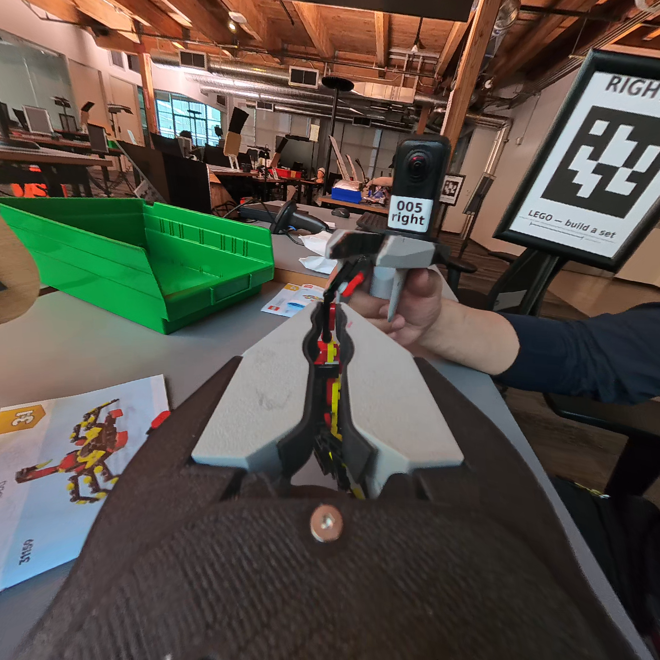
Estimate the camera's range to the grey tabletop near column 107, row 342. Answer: ~293 mm
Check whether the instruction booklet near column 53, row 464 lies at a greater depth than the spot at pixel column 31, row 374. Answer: no
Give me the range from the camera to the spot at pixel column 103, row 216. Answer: ~459 mm
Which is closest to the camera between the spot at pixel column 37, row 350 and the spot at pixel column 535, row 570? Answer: the spot at pixel column 535, row 570
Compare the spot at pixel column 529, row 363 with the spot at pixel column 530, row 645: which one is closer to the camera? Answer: the spot at pixel column 530, row 645
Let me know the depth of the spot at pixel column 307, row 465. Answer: ~203 mm
